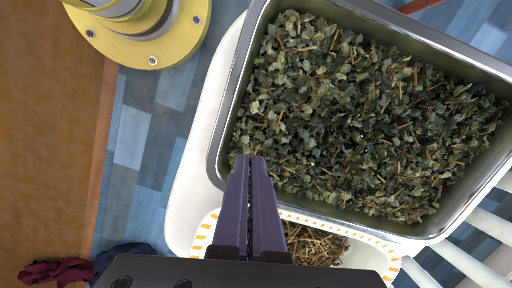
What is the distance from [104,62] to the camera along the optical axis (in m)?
0.615

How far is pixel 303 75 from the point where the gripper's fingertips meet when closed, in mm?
107

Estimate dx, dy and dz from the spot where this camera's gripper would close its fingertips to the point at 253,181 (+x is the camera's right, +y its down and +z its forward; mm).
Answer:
(4, 8, -46)

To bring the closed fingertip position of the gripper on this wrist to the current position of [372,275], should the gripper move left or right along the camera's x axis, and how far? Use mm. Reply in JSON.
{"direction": "right", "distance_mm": 42}

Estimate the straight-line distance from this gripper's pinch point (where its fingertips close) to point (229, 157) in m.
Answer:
0.058

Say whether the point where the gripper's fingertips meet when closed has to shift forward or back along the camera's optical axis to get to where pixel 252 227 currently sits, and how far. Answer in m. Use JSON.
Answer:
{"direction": "back", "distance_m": 0.082}

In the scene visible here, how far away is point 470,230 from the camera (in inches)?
35.70

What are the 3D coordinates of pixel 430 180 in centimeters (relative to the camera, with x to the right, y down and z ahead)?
(22.3, 4.7, 23.4)

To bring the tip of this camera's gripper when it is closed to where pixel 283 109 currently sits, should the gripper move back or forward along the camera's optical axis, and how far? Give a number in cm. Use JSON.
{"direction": "forward", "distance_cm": 3.3}

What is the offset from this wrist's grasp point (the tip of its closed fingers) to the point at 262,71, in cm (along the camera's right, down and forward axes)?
(1.2, -8.9, 1.5)

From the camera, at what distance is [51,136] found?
696 mm

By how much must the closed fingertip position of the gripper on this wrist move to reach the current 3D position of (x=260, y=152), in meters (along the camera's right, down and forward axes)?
(0.011, -0.007, 0.051)

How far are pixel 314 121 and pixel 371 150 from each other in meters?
0.082

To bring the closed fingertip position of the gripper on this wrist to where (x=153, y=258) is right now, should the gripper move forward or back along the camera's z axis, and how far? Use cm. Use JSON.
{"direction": "back", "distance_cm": 11.4}

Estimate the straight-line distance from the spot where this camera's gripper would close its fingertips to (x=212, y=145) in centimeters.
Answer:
4.8

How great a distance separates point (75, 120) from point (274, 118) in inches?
33.12

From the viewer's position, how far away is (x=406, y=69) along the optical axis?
0.189 m

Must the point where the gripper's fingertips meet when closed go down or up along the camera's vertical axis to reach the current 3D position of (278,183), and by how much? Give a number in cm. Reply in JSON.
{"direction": "down", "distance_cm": 3.2}

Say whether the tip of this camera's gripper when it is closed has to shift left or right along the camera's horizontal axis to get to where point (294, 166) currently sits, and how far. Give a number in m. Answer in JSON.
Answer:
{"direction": "right", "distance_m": 0.053}

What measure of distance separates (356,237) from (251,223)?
0.652ft
